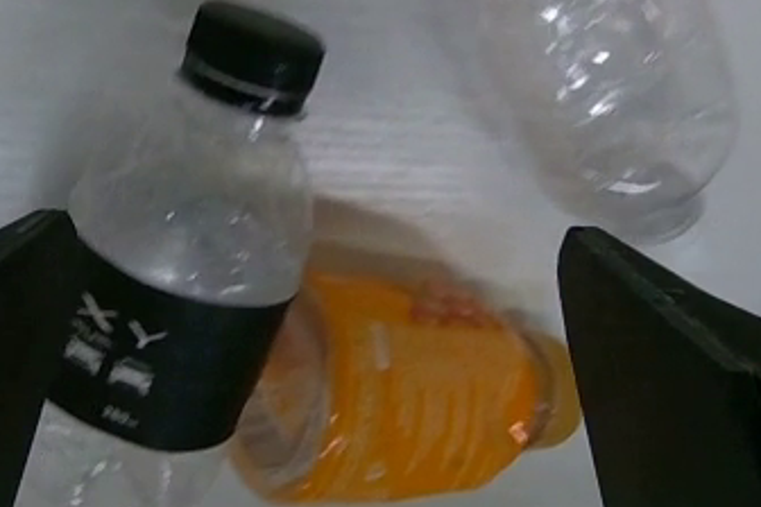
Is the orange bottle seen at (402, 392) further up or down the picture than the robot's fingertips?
down

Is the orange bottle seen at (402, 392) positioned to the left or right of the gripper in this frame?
right

